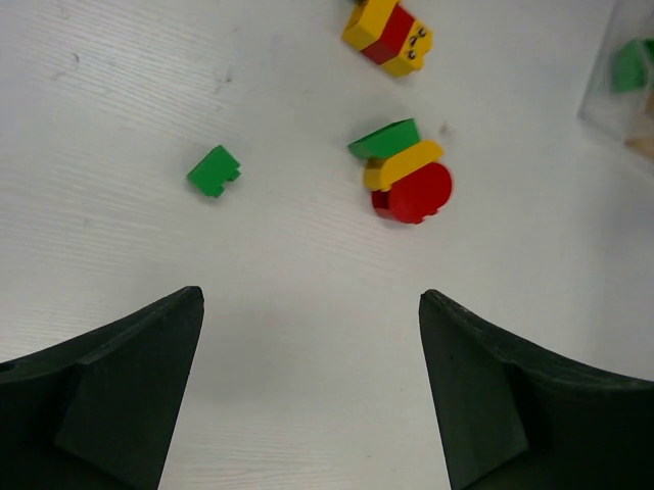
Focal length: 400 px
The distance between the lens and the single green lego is 262 mm.
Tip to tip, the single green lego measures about 32 mm.
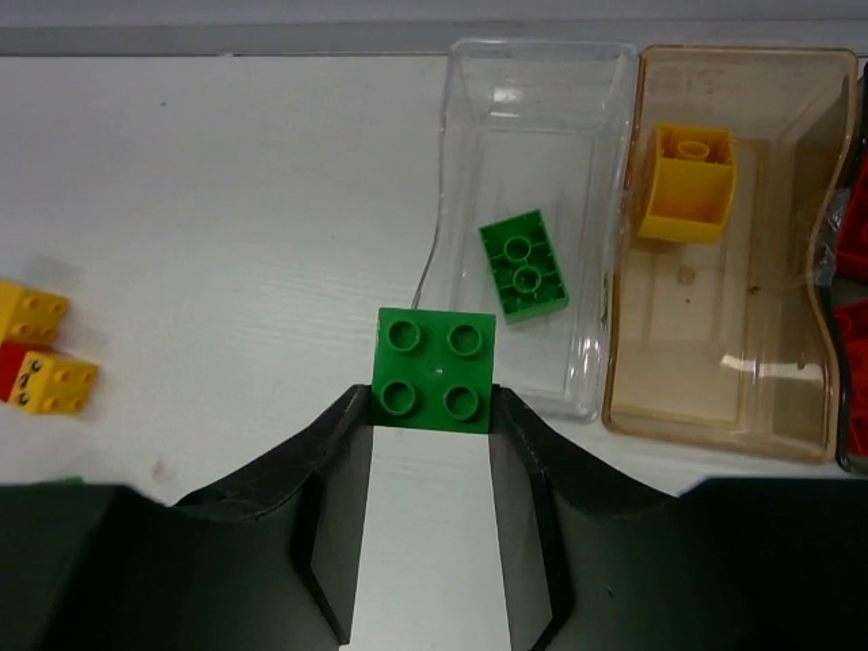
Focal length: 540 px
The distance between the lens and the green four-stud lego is 139 mm.
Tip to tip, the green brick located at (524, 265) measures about 49 mm.
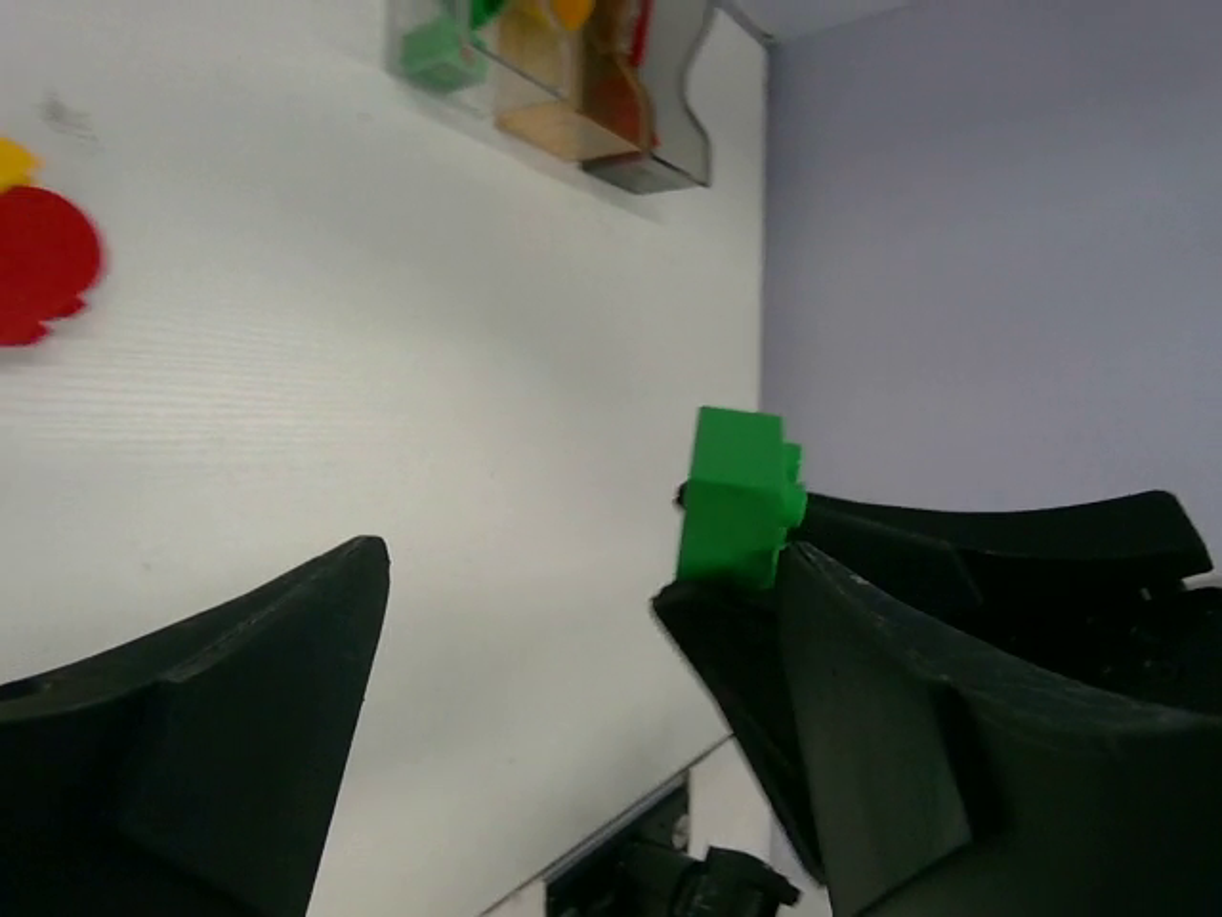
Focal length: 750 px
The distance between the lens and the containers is 419 mm.
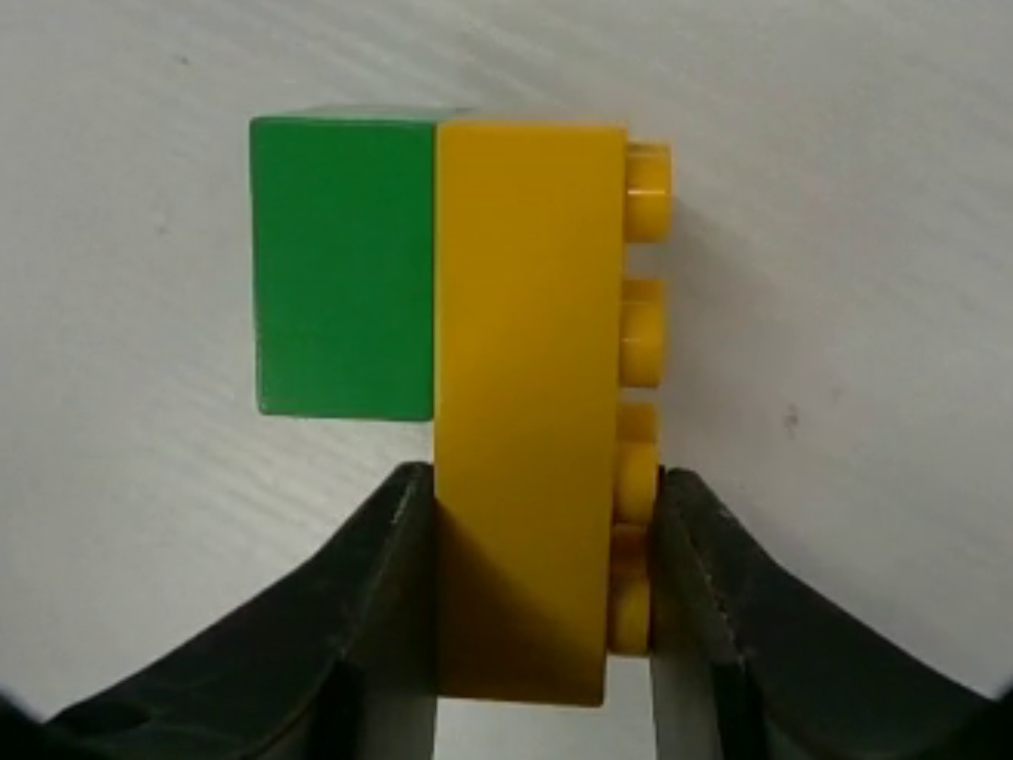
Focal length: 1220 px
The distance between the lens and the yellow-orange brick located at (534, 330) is 123 mm.
